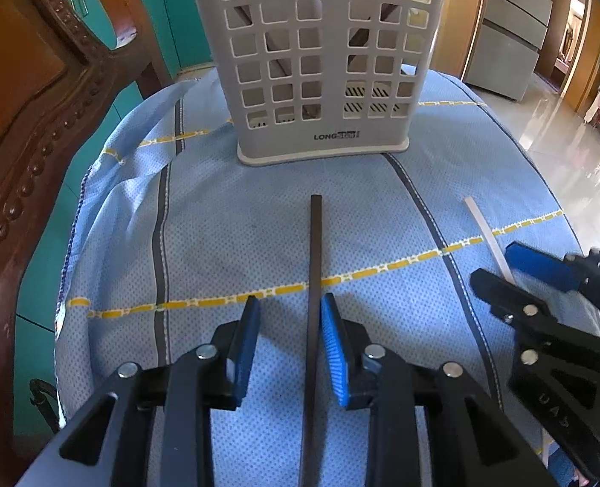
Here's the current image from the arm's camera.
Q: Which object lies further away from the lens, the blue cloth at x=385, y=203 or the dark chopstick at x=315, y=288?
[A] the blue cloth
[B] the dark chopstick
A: [A]
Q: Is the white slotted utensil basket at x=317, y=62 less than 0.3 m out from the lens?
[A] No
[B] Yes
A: [B]
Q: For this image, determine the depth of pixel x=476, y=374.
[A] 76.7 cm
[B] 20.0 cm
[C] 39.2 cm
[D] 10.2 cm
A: [D]
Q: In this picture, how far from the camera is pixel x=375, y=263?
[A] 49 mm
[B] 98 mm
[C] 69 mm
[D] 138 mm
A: [D]
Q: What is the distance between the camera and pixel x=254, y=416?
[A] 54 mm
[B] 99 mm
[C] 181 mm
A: [B]
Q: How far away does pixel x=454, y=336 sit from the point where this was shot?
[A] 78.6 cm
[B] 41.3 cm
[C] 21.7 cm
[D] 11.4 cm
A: [D]
